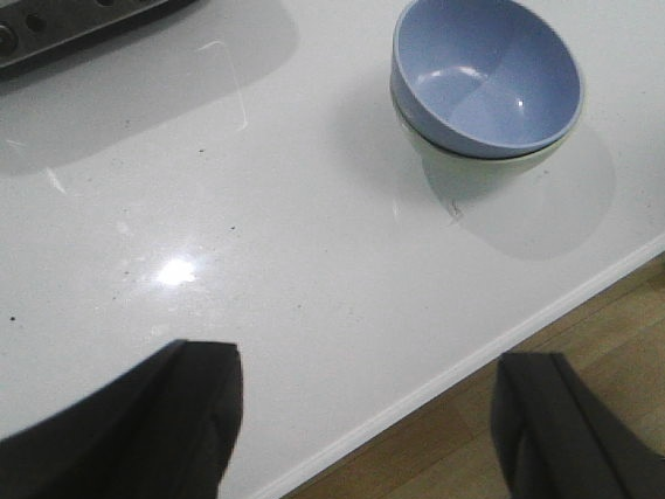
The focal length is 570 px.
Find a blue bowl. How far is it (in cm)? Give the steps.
Pixel: (486, 82)
Endpoints: (392, 79), (581, 79)
Size in the image = 581 − 392 = 189 px
Real size ≈ 13.2 cm
Distance = focal length × real size / size in the image = 570 × 13.2 / 189 = 39.8 cm
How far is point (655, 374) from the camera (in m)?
1.185
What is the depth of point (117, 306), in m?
0.391
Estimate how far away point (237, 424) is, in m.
0.110
